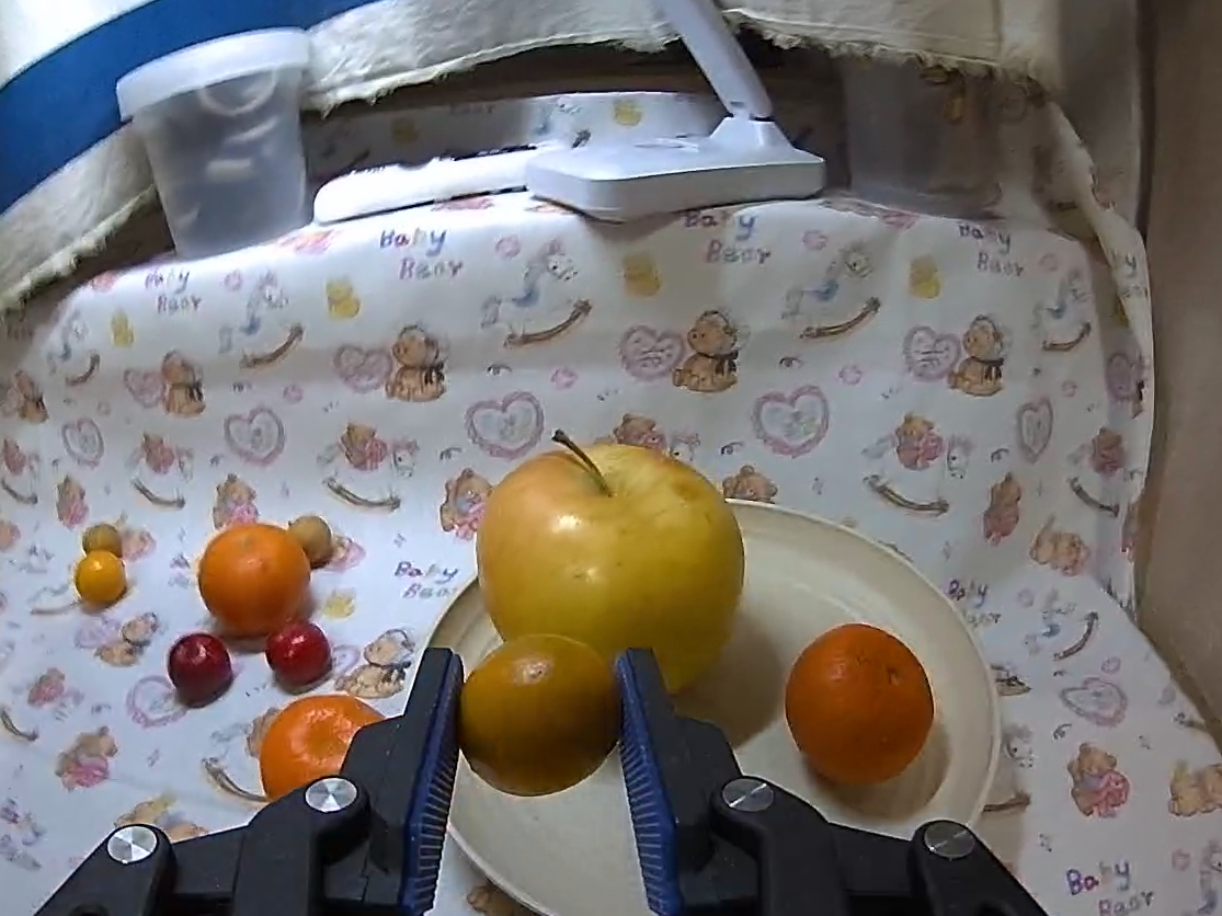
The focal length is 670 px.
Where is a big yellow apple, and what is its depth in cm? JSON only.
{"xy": [607, 547], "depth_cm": 18.8}
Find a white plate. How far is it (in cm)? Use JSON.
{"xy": [559, 854], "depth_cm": 17.4}
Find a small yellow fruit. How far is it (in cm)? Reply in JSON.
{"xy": [102, 586], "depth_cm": 28.5}
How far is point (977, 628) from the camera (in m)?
0.263
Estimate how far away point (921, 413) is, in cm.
26.6
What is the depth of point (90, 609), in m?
0.289
